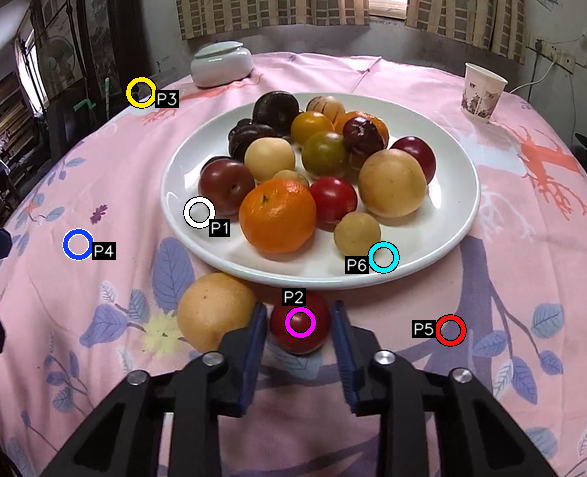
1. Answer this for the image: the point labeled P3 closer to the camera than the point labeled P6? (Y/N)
N
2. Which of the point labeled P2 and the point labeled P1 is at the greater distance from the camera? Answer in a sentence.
Out of the point labeled P2 and the point labeled P1, the one further from the camera is the point labeled P1.
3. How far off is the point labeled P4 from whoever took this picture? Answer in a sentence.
In camera coordinates, the point labeled P4 has a depth of 191 mm.
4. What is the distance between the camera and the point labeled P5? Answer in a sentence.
The estimated depth of the point labeled P5 from the camera is 122 mm.
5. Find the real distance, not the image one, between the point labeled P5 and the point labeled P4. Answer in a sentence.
Between the point labeled P5 and the point labeled P4, the distance is 311 mm.
